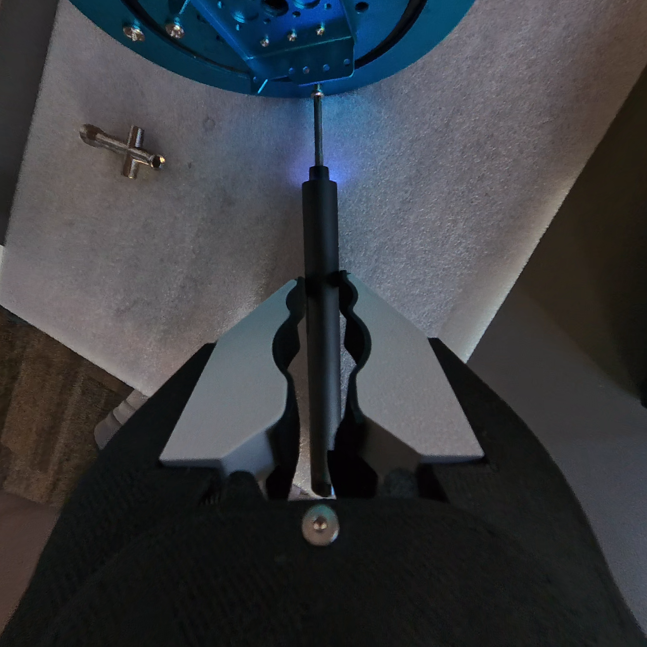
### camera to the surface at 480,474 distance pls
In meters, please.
The camera is 0.063 meters from the surface at 480,474.

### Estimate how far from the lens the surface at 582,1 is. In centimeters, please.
11.5 centimeters.

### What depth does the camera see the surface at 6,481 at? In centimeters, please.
About 129.4 centimeters.

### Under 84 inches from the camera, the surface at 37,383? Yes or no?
Yes.

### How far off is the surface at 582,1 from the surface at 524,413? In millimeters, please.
174 millimeters

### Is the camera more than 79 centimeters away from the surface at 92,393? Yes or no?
Yes.

